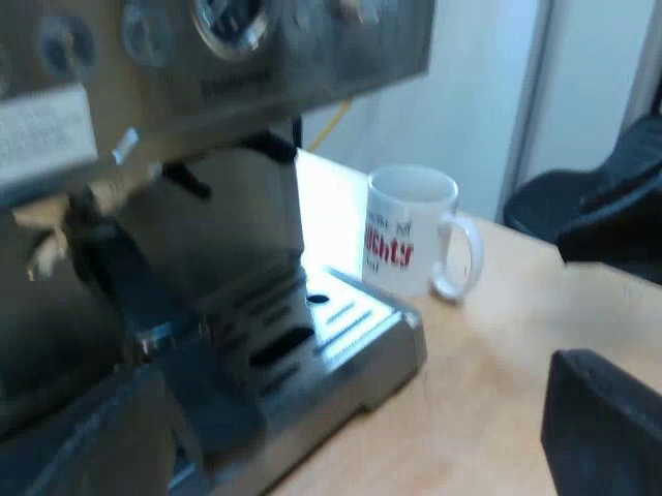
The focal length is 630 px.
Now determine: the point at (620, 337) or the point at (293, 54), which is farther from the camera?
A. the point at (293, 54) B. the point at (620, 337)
B
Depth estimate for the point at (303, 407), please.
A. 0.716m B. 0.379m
B
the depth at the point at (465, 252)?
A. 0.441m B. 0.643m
B
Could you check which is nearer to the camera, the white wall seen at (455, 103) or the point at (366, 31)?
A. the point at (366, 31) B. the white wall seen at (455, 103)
A
